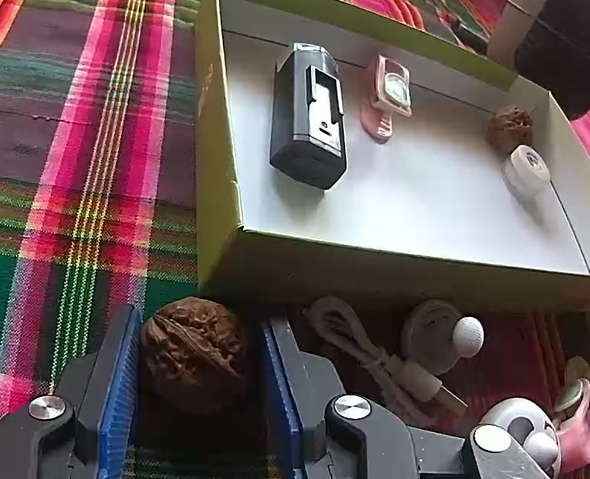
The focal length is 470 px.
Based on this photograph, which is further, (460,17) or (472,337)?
(460,17)

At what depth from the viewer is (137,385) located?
0.11 meters

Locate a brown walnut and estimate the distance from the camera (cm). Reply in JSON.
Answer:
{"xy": [195, 356], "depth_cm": 10.8}

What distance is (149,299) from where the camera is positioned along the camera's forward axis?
0.13 m

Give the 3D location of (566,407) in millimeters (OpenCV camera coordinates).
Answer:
(118, 71, 165)

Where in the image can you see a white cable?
(371,359)

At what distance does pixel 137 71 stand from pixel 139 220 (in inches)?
2.94

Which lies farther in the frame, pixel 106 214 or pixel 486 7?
pixel 486 7

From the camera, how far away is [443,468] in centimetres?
7.5

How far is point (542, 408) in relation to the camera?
17.7cm

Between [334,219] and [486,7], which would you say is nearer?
[334,219]

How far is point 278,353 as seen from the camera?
10.1 centimetres

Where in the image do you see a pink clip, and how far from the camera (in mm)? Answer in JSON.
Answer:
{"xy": [388, 86], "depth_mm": 205}

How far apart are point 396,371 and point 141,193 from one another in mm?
99

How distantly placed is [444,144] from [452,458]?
0.19m

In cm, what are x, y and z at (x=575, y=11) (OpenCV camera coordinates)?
(22.4, -16.0, 27.9)

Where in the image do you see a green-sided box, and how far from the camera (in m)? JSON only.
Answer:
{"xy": [220, 137], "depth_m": 0.131}

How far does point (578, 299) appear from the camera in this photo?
194mm

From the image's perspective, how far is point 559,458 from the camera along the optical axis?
0.14 metres

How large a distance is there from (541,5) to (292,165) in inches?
10.36

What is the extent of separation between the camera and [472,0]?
1.526 feet
